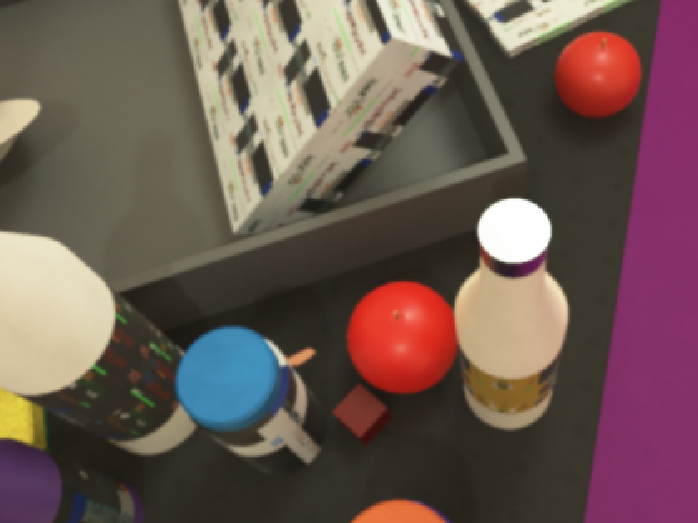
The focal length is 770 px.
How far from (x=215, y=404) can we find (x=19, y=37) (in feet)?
1.656

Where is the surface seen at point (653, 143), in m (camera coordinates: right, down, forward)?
(0.573, -0.222, 1.399)

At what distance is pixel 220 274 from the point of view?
0.542 meters

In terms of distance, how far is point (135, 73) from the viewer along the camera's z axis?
2.324 feet

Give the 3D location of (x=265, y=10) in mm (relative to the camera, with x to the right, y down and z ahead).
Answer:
(-60, -181, 556)

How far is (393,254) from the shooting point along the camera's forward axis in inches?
23.03

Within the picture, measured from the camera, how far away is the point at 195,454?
0.547 m

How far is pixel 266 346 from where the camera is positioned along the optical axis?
0.428 metres

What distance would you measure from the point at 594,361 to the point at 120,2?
55.2cm

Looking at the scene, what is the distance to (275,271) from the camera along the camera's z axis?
559 millimetres

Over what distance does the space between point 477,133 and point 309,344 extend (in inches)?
8.52

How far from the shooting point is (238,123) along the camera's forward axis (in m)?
0.576

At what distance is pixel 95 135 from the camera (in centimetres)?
68.5

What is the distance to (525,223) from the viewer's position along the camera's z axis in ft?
1.061

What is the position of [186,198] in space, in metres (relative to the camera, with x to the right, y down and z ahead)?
(-0.131, -0.052, 0.639)
